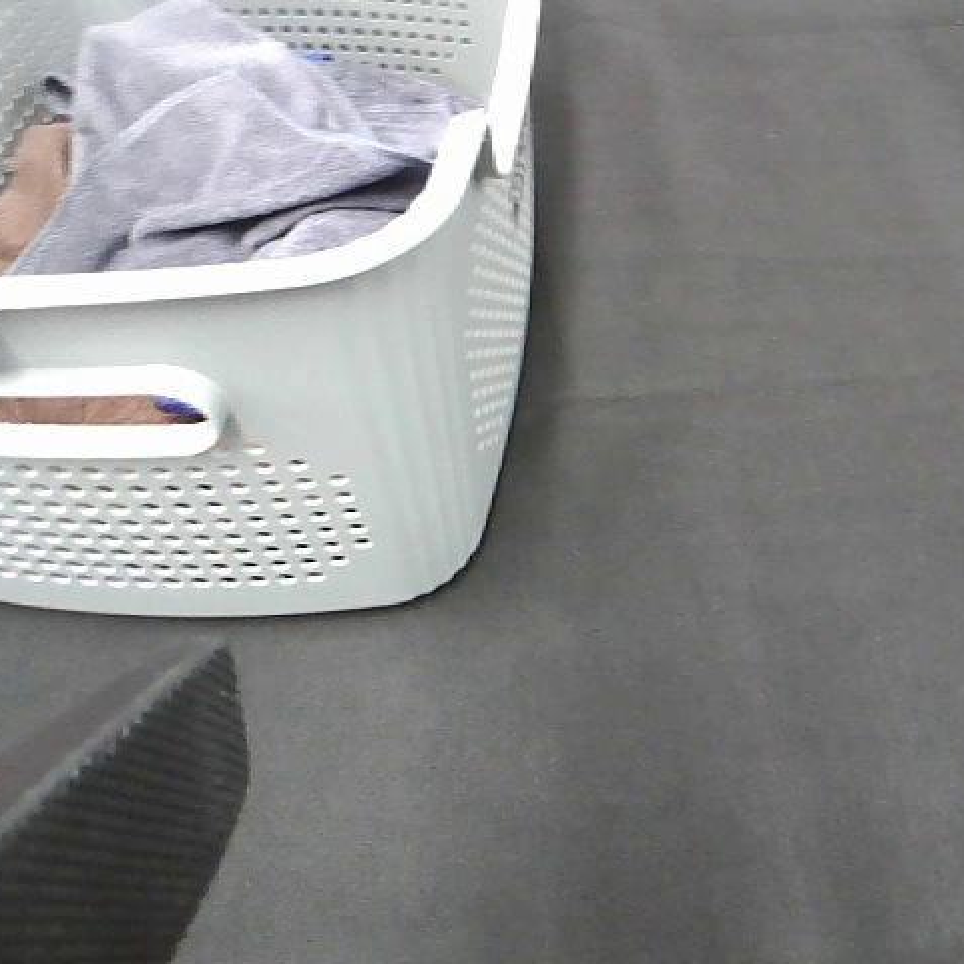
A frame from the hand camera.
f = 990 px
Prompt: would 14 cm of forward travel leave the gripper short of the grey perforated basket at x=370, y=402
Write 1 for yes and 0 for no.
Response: 1

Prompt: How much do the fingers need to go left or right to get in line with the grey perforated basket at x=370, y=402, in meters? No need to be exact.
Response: Left: 0.07 m

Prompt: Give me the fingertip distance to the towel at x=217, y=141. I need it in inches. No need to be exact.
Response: About 16 in

